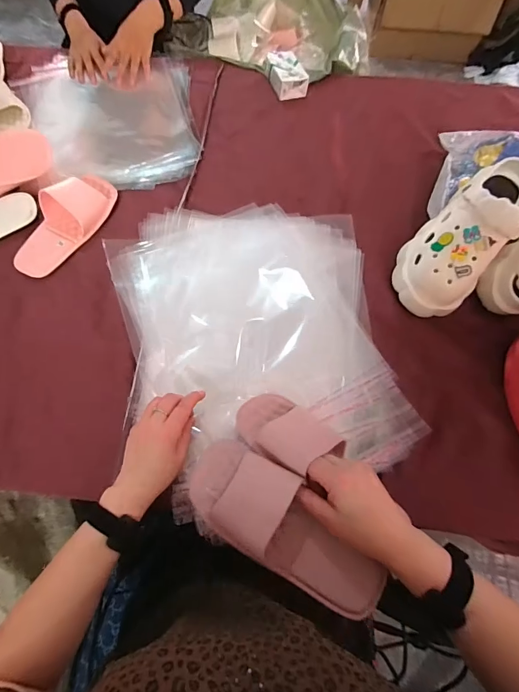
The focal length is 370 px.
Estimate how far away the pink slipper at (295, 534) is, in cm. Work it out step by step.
Edges: (195, 466), (385, 584)
Actual size across the view ≈ 24.7 cm
Size in the image = √((385 - 195)² + (584 - 466)²) = 224 px
Distance from the camera = focal length · actual size / size in the image = 370 · 24.7 / 224 = 40.8 cm
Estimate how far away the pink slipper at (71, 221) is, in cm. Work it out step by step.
Edges: (104, 180), (15, 269)
Actual size across the view ≈ 22.1 cm
Size in the image = √((104 - 15)² + (269 - 180)²) = 126 px
Distance from the camera = focal length · actual size / size in the image = 370 · 22.1 / 126 = 64.9 cm
